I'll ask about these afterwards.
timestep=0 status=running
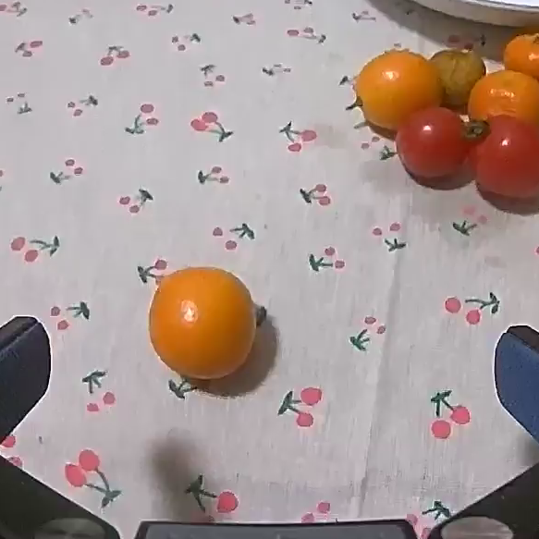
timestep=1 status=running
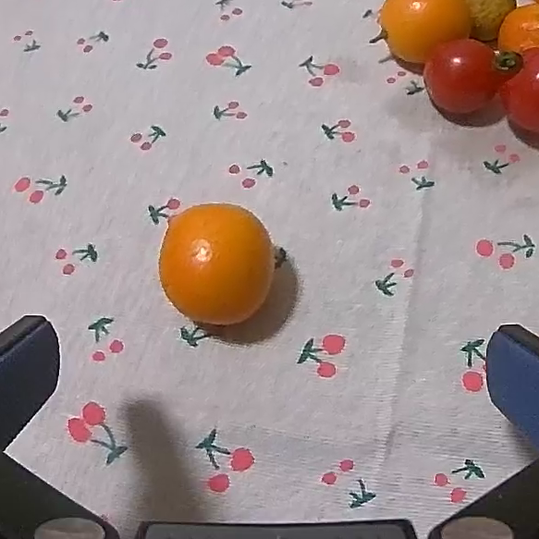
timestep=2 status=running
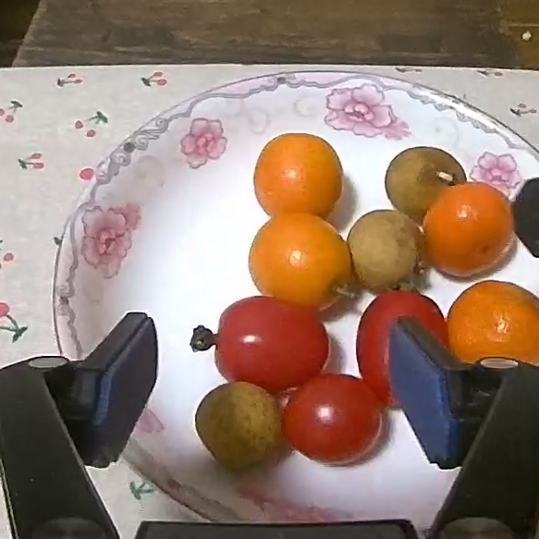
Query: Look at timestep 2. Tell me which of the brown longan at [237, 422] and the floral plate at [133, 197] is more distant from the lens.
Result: The farther one is the floral plate.
